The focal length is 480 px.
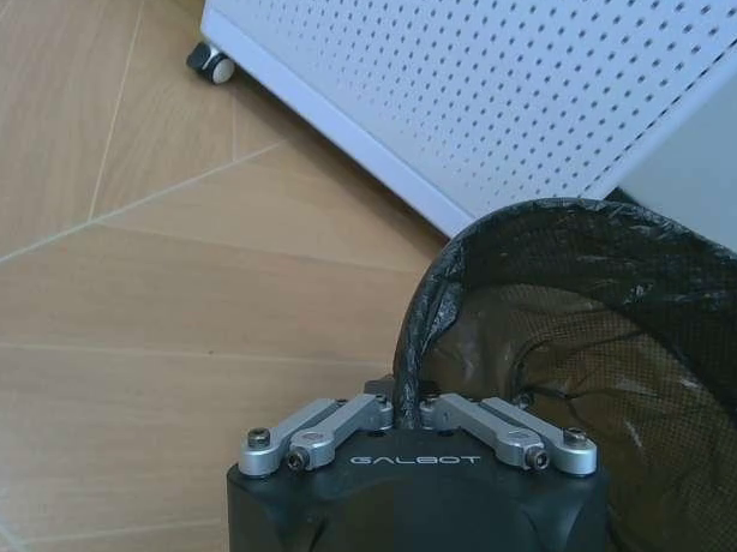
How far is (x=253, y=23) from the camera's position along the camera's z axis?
60.5cm

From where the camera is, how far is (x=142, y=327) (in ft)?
1.389

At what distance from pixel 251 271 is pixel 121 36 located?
1.405ft

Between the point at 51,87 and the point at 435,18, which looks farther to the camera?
the point at 51,87

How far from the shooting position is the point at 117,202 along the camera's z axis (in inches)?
19.43

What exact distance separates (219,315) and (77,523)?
0.201m

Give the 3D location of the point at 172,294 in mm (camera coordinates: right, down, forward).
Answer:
(-189, 18, 456)

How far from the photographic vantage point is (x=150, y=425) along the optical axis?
0.376m

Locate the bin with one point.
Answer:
(592, 347)

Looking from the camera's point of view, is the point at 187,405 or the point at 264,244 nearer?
the point at 187,405

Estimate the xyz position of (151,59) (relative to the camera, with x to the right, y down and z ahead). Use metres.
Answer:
(-0.304, -0.305, 0.665)

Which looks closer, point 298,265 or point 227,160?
point 298,265

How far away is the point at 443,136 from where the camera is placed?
0.547 meters

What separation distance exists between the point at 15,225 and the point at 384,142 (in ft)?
1.299

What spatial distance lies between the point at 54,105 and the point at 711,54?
662mm

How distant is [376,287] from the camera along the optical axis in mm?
581

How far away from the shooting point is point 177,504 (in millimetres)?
351

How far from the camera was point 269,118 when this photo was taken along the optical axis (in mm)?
698
